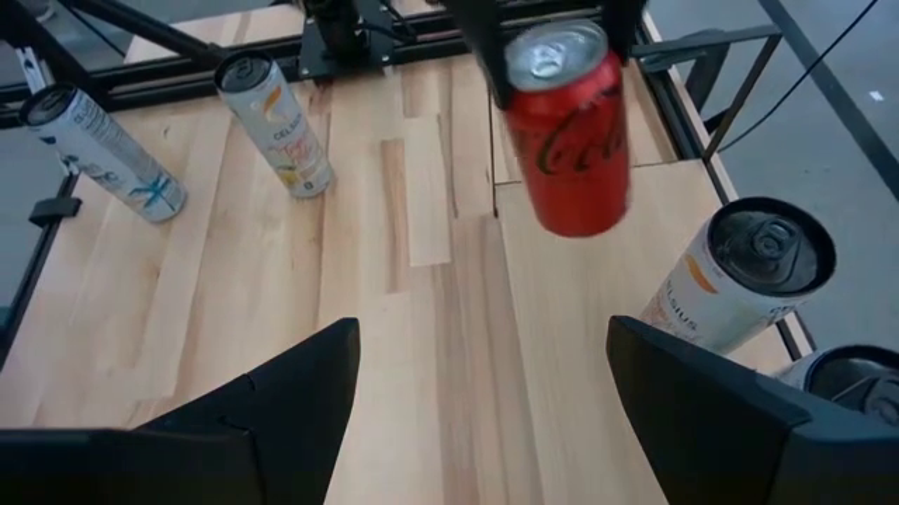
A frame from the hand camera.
Input: Seen from the camera, to align the gripper with the white can at <254, 90>, should I move the gripper right or left?
Output: left
Input: For the white can at <254, 90> to stay on its side of the gripper but get farther away, must it move left or right in the camera's view?
Output: left
Input: If the only one of the white can at <254, 90> and the red cola can at <566, 125> left unmoved is the one nearest the lens, is the red cola can at <566, 125> left unmoved?
Output: yes
